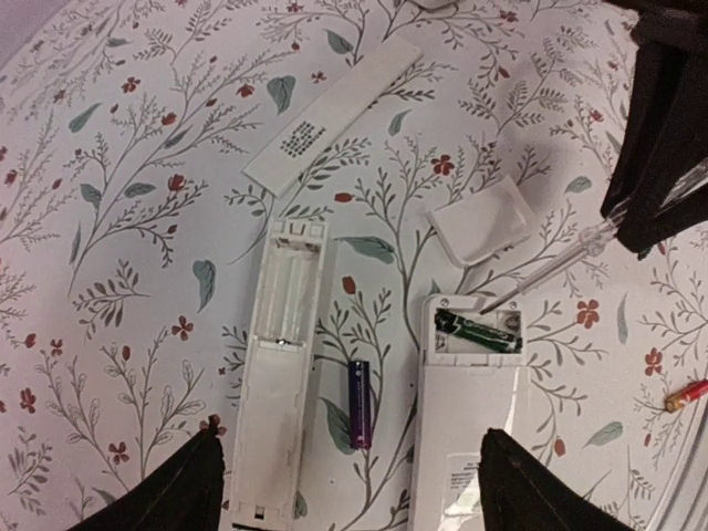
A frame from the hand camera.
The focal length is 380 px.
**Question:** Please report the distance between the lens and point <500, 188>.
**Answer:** About 205 millimeters

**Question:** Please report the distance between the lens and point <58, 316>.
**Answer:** About 184 millimeters

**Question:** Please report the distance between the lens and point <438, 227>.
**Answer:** About 198 millimeters

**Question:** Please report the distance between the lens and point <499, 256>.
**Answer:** About 197 millimeters

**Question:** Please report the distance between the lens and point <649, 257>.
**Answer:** About 198 millimeters

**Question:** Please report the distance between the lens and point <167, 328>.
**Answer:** About 184 millimeters

